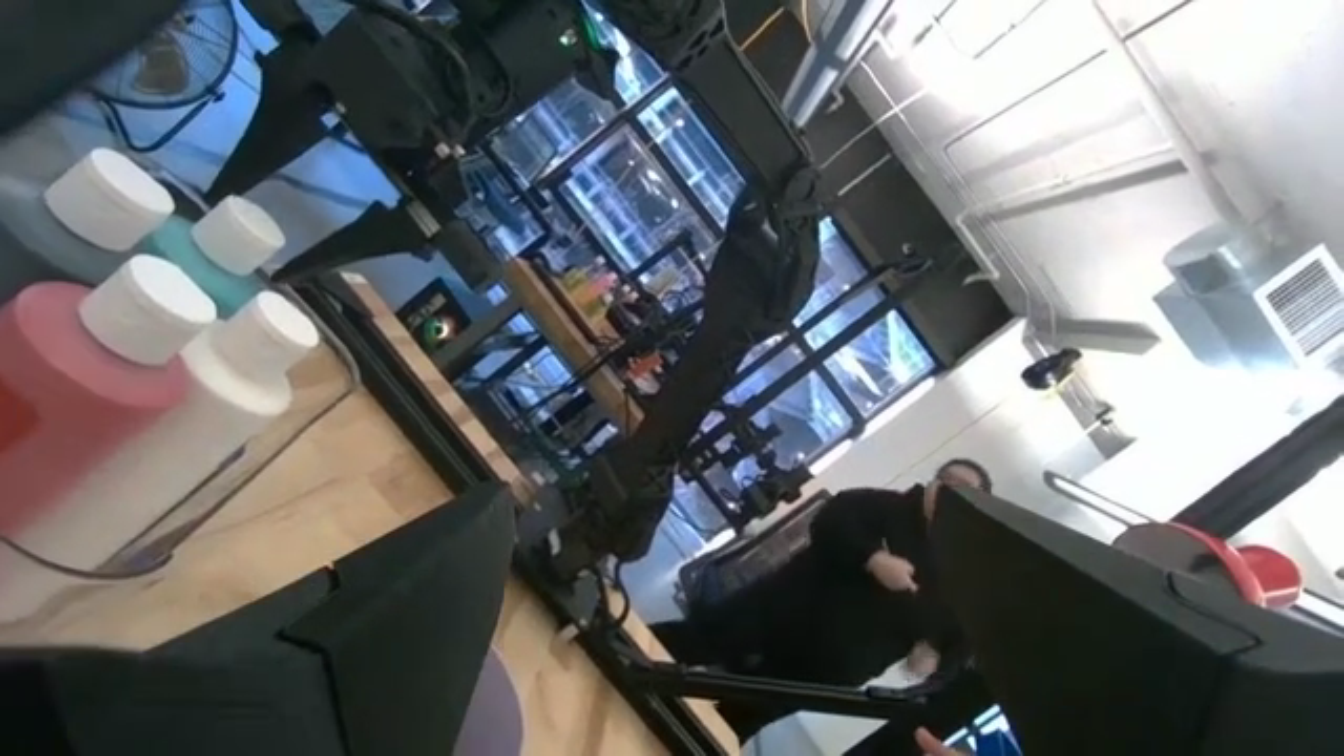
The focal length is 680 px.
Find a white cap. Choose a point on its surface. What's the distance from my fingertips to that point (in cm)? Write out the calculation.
Where the fingertips would meet: at (739, 504), depth ≈ 11.0 cm
White cap: at (110, 202), depth ≈ 22.2 cm
Forward = object depth - fingertip depth = 22.2 - 11.0 = 11.2 cm
Right of the fingertips ≈ -19.7 cm
Down from the fingertips ≈ -7.9 cm
Distance = sqrt(forward^2 + right^2 + down^2) = sqrt(11.2^2 + (-19.7)^2 + (-7.9)^2) = 24.0 cm
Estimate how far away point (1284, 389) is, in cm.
264.1
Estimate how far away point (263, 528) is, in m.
0.418
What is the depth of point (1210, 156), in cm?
272.4
